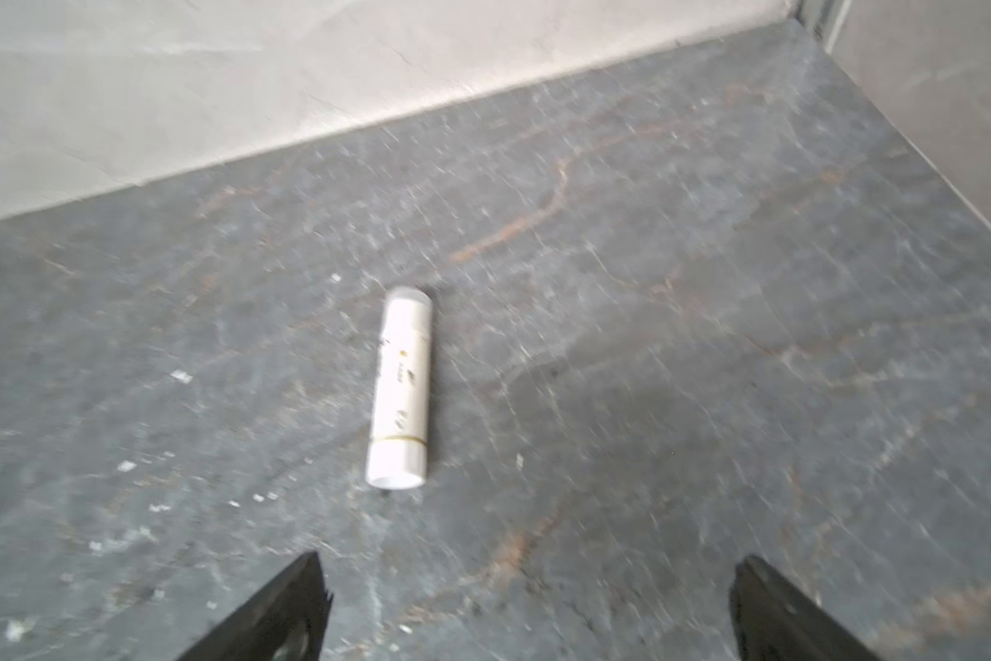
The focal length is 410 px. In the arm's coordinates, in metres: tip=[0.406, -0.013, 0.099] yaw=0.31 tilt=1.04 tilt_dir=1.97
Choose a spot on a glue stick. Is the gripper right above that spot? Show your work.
Glue stick: at (401, 389)
Spot straight below the gripper: (561, 593)
Offset right in the image ≈ -0.072 m
Offset up in the image ≈ 0.082 m
Image right, in the arm's axes = (cos(yaw), sin(yaw)) = (cos(0.31), sin(0.31)) = (0.952, 0.305)
Image up, in the arm's axes = (-sin(yaw), cos(yaw)) = (-0.305, 0.952)
Move = offset right * image right + offset up * image up = -0.072 * (0.952, 0.305) + 0.082 * (-0.305, 0.952) = (-0.094, 0.056) m
New position = tip + move = (0.406, -0.013) + (-0.094, 0.056) = (0.312, 0.043) m
Distance to move = sqrt((-0.094)^2 + 0.056^2) = 0.109 m
Lined up (within 0.02 m)? 0.109 >= 0.02, so no
